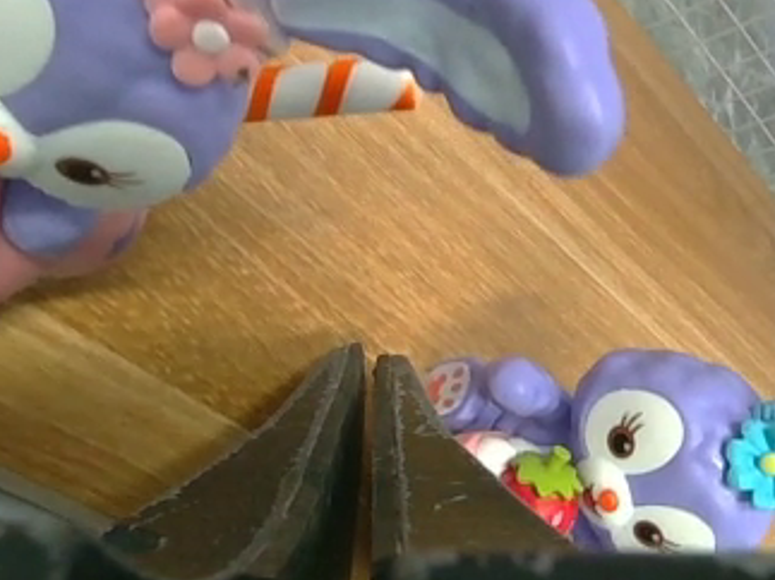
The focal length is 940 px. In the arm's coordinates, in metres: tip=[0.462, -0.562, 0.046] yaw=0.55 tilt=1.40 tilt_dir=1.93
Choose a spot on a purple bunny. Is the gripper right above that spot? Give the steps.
Purple bunny: pixel (689, 466)
Spot straight below the gripper: (364, 374)
Gap right in the image ≈ 0.020 m
Gap up in the image ≈ -0.017 m
Image right, in the arm's axes = (cos(yaw), sin(yaw)) = (cos(0.55), sin(0.55)) = (0.853, 0.523)
Image up, in the arm's axes = (-sin(yaw), cos(yaw)) = (-0.523, 0.853)
Move = gap right × image right + gap up × image up = 0.020 × (0.853, 0.523) + (-0.017) × (-0.523, 0.853) = (0.026, -0.004) m
New position = tip + move = (0.462, -0.562) + (0.026, -0.004) = (0.488, -0.566) m
Length of the move = √(0.026² + (-0.004)²) = 0.026 m
Lined up (within 0.02 m)? 0.026 ≥ 0.02, so no
